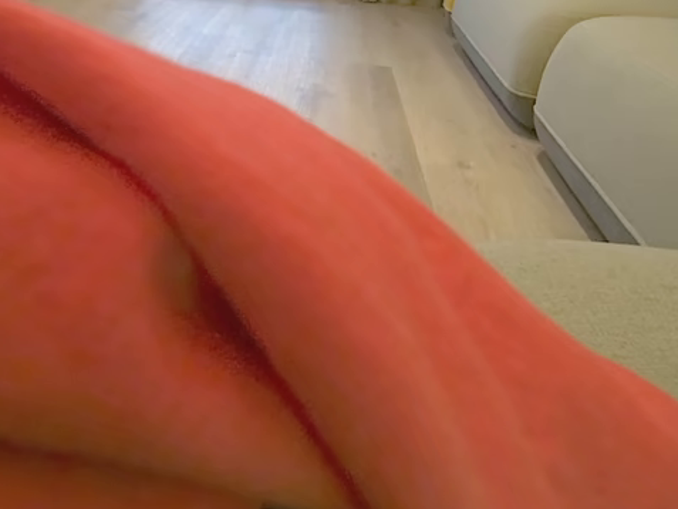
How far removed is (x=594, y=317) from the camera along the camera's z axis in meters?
0.462

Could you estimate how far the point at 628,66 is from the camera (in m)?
1.290

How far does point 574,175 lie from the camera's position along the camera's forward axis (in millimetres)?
1456

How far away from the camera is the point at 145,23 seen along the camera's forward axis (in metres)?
2.661

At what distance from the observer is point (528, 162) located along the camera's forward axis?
1720 mm

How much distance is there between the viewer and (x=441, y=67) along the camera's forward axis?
2.479 m

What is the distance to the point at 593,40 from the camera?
58.13 inches

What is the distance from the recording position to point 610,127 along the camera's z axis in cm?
129.9

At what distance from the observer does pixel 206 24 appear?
2779 mm
